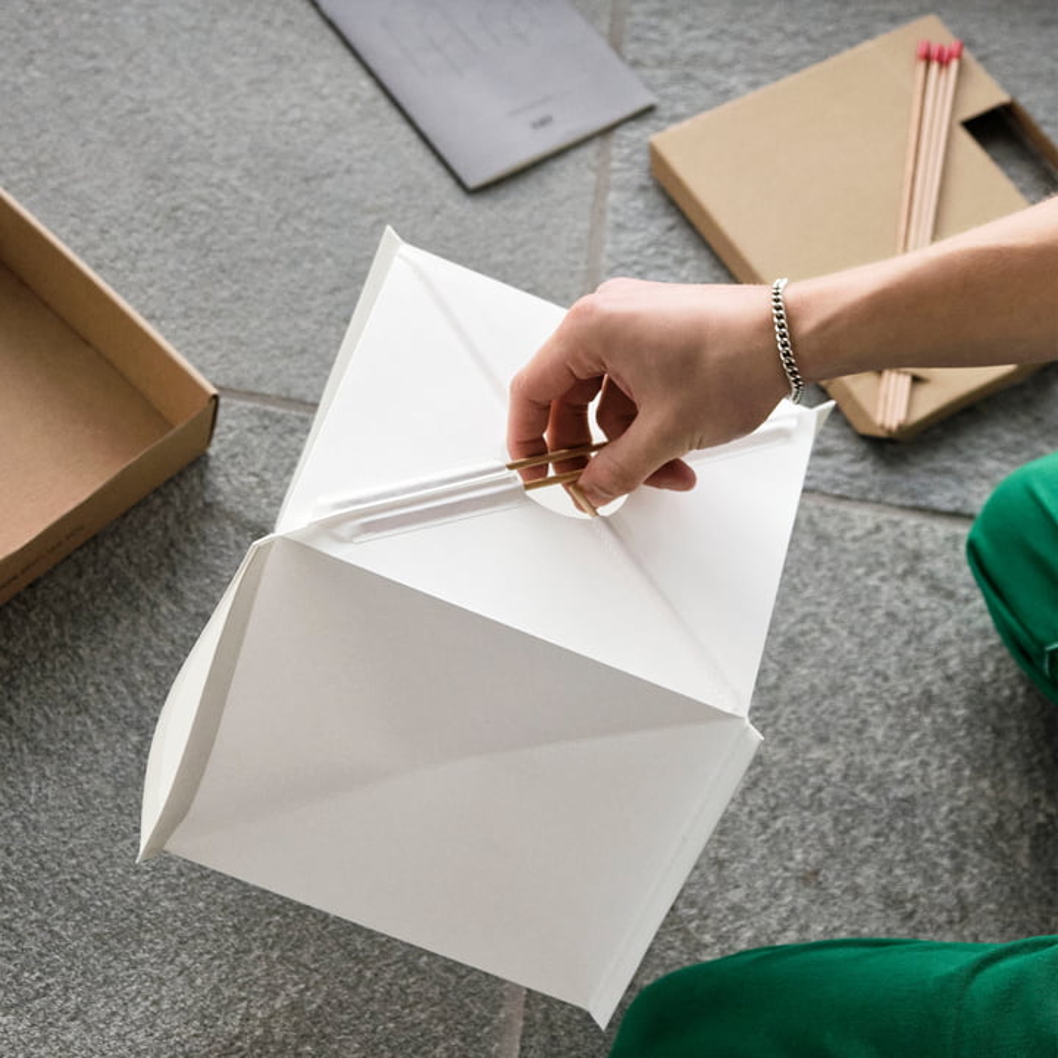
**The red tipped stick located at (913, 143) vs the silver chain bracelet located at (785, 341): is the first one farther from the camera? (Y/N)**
Y

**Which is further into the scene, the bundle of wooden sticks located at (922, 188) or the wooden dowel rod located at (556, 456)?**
the bundle of wooden sticks

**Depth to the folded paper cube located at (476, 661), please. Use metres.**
0.90 m

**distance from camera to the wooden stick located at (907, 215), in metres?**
1.28 m

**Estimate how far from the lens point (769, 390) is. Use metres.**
0.93 m

